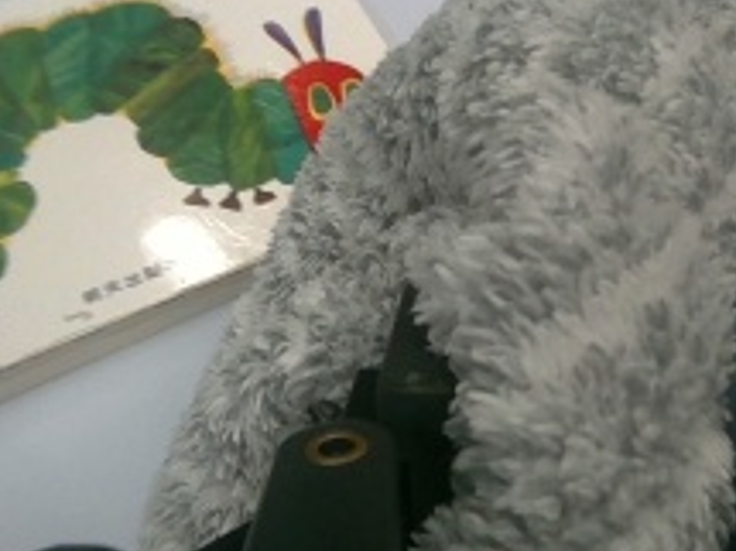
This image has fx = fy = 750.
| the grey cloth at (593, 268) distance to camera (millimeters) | 77 |
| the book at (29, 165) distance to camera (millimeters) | 230 |
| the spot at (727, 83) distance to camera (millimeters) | 106 |
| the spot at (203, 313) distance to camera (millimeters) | 218 |
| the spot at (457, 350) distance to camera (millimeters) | 77 |
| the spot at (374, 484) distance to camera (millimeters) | 69 |
